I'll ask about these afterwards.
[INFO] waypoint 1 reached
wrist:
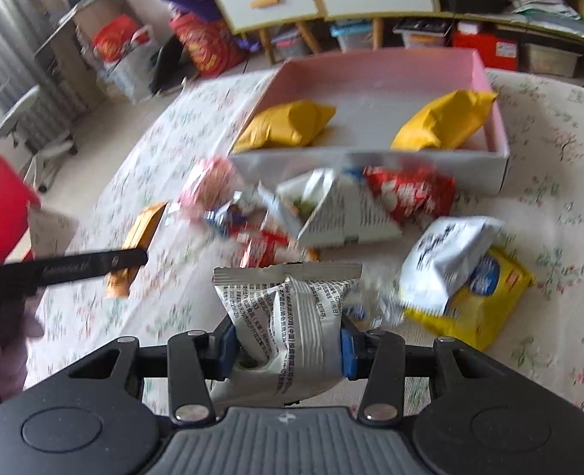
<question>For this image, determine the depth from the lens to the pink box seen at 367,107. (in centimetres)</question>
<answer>34.6 cm</answer>
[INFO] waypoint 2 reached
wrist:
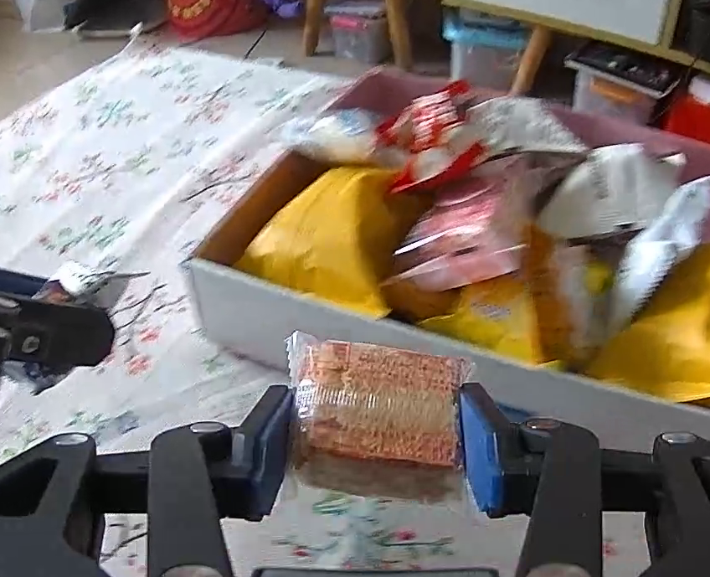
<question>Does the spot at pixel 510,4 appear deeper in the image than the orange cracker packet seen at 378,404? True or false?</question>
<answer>True</answer>
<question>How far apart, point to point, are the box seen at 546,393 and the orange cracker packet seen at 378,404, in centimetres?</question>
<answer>9.2 cm</answer>
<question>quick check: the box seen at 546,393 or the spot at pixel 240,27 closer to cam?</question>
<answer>The box seen at 546,393</answer>
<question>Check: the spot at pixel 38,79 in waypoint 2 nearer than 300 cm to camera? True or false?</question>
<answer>True</answer>
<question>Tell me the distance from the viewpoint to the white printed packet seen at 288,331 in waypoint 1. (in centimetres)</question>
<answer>11.2 cm</answer>
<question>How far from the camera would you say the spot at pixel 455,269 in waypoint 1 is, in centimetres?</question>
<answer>17.8 cm</answer>
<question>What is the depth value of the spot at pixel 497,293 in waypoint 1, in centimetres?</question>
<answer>17.1 cm</answer>
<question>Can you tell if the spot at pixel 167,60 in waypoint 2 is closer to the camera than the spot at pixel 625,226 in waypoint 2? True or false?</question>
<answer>False</answer>
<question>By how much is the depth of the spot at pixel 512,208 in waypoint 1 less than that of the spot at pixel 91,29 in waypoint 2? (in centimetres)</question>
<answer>117.3 cm</answer>
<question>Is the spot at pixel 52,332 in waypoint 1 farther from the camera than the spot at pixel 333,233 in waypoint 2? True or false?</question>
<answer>True</answer>
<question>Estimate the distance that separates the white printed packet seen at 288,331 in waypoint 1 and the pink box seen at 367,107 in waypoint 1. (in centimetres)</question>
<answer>31.2 cm</answer>
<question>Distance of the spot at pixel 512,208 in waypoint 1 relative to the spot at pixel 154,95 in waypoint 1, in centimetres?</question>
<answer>175.3 cm</answer>
